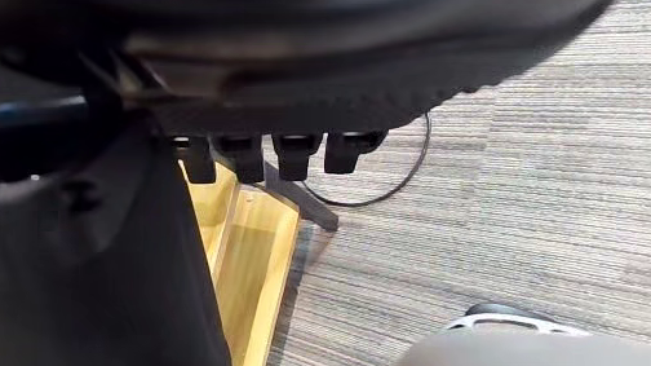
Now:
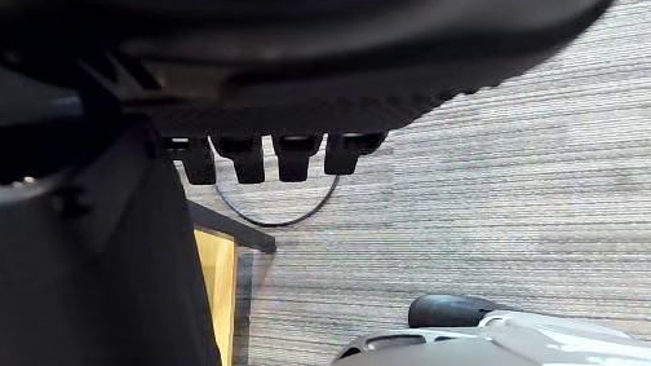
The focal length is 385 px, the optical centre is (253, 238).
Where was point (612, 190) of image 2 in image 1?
out of view
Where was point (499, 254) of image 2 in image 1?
[577, 275]
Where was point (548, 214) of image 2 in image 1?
[642, 242]
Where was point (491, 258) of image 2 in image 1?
[567, 277]
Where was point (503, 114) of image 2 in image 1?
[614, 127]
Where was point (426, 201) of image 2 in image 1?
[510, 206]
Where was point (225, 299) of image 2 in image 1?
[279, 266]
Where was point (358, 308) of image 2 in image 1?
[411, 302]
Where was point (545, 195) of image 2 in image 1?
[643, 223]
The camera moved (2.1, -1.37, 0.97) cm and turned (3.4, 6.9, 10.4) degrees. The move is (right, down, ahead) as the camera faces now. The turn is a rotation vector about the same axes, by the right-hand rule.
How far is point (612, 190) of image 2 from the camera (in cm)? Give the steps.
Same point in image 1: out of view, so can't triangulate
Depth by eye ≈ 44.7 cm
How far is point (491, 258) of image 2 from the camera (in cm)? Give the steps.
Same point in image 1: (567, 277)
Lens distortion: small
Without the rotation = (567, 277) rotated by (-3.4, -6.9, -10.4) degrees = (501, 247)
Parallax in y = 247 − 258 = -11 px
Pixels from centre = 247 − 238 = 9 px
Depth = (focal length × move down − pixels from centre × move ahead) / parallax = (385 × (-1.37) − 9 × 0.97) / (-11) = (-527.45 − 8.73) / (-11) = -536.18 / (-11) = 48.7 cm
